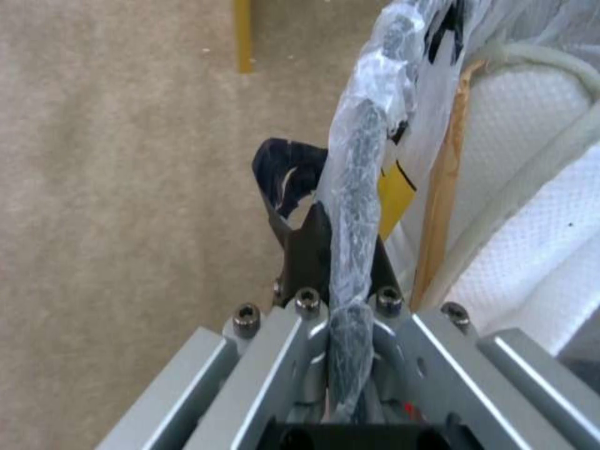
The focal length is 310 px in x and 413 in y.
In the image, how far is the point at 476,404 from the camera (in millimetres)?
65

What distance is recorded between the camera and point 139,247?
1.440ft

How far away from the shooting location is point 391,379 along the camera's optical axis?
0.318 ft

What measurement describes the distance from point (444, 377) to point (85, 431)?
44.0cm

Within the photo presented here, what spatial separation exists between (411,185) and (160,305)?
0.370 metres

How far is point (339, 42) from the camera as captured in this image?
60.5 centimetres

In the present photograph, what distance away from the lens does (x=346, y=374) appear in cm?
9.5

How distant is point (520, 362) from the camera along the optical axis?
74 mm

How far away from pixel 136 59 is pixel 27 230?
281 millimetres

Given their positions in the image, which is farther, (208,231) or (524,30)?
(208,231)

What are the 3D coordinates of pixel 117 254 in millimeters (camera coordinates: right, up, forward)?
(-259, -30, 433)

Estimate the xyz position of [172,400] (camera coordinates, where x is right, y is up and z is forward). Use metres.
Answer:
(-0.028, -0.029, 0.067)

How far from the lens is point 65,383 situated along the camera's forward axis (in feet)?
1.237

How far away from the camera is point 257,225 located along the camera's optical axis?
46.4cm

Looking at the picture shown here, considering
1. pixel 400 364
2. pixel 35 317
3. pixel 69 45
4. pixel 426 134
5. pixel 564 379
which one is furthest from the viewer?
pixel 69 45

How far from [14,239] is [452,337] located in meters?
0.568

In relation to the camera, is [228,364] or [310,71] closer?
[228,364]

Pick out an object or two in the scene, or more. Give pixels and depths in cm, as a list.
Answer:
- wooden stick (441,188): 15.8 cm
